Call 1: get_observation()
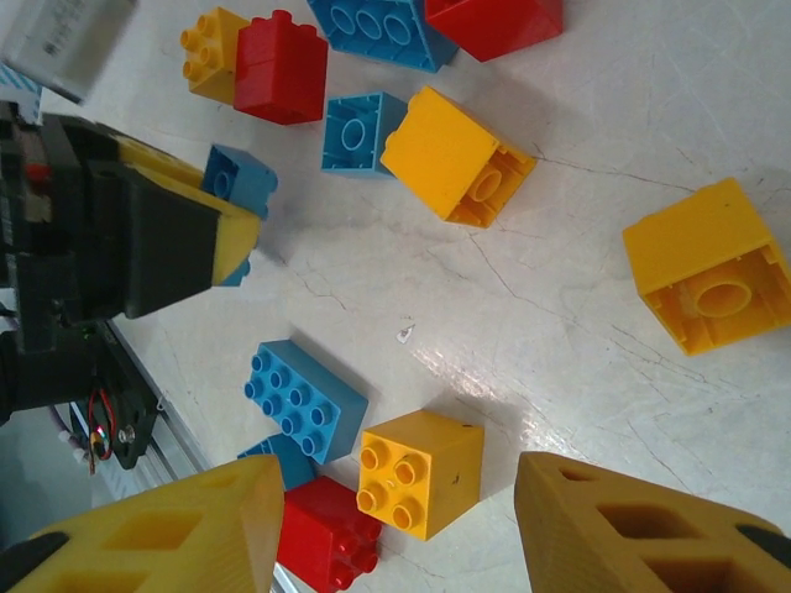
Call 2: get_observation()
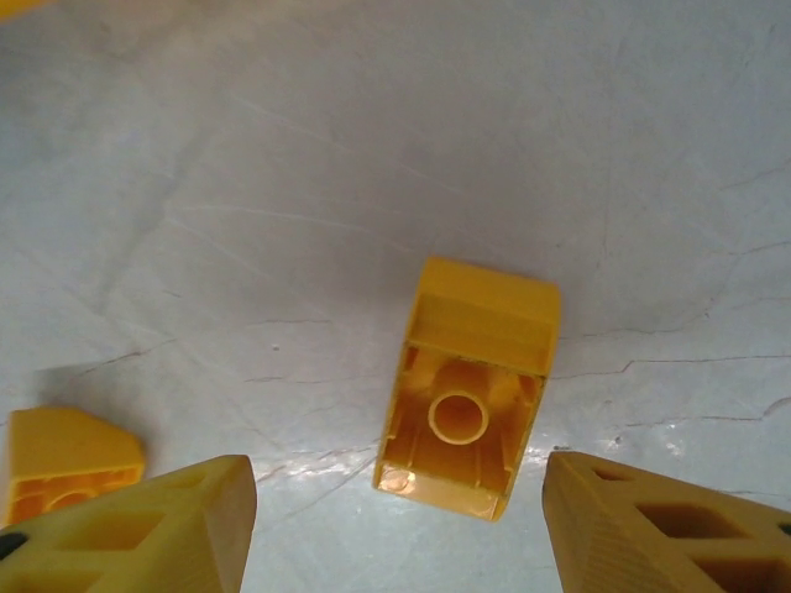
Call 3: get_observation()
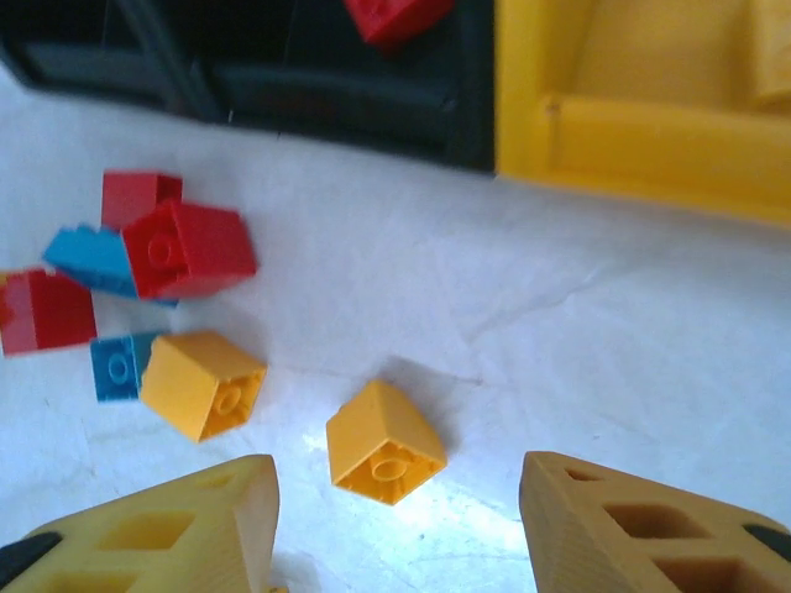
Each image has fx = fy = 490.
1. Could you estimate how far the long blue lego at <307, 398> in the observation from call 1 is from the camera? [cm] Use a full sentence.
The z-distance from the camera to the long blue lego at <307, 398> in the observation from call 1 is 22.8 cm.
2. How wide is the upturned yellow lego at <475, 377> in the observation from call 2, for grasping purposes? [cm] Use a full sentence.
From the image, the width of the upturned yellow lego at <475, 377> in the observation from call 2 is estimated at 3.1 cm.
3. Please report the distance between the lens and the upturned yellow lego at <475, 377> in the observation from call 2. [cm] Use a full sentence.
The range from the camera to the upturned yellow lego at <475, 377> in the observation from call 2 is 11.1 cm.
